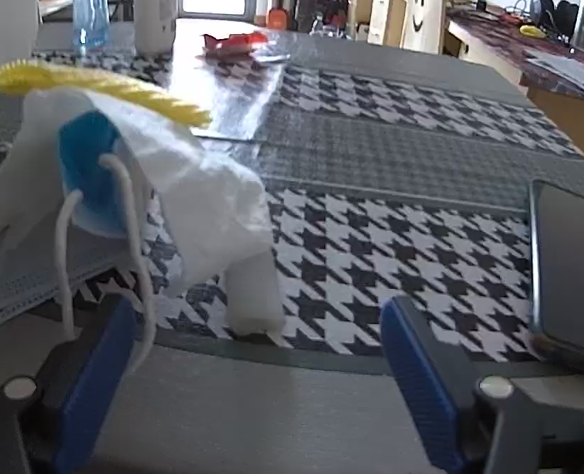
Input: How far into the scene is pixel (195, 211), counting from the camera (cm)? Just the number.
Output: 15.6
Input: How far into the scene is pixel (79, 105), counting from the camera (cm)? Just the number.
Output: 12.6
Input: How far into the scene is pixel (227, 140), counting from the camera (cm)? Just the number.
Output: 31.5
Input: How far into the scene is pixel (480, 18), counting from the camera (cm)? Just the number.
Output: 105.4
